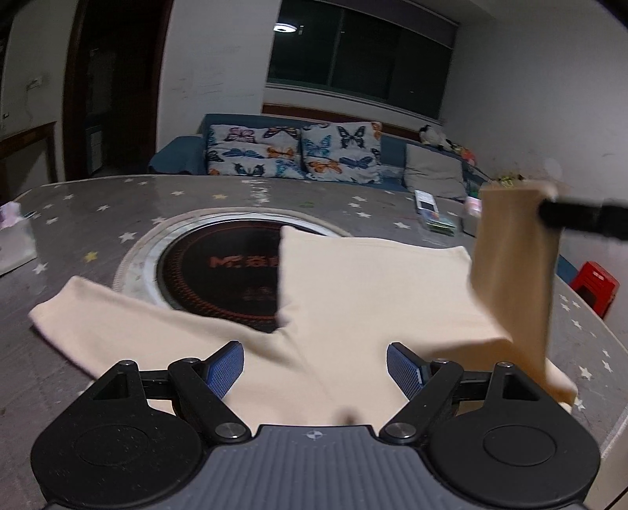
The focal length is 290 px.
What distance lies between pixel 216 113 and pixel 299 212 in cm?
176.6

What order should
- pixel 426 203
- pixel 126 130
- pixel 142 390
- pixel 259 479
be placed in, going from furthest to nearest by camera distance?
pixel 126 130 > pixel 426 203 > pixel 142 390 > pixel 259 479

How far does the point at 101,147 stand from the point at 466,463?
381.7 cm

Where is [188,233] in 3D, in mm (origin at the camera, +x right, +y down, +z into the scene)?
(-169, -56, 357)

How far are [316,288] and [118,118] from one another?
3779 millimetres

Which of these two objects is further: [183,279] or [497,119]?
[497,119]

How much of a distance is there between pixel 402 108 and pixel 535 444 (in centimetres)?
341.7

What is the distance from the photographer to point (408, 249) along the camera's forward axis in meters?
0.395

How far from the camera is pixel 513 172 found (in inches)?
79.11

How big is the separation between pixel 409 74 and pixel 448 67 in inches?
23.02

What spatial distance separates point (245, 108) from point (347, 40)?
145.3 centimetres

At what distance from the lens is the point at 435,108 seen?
9.205 feet

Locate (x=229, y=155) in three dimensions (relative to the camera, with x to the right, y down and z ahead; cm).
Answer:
(-53.2, -73.0, 162.2)

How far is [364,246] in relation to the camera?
38.4 cm

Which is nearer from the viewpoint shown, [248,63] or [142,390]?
[142,390]

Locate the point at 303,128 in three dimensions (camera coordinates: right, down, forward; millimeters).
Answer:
(-85, -1036, 1865)

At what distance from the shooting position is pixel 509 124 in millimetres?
1947

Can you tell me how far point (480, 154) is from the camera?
2377 millimetres

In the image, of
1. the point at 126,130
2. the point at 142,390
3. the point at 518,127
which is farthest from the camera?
the point at 126,130

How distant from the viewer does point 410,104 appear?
8.978ft

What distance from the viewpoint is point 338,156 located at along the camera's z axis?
1.930 m

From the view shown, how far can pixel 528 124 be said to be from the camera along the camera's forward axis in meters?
1.747
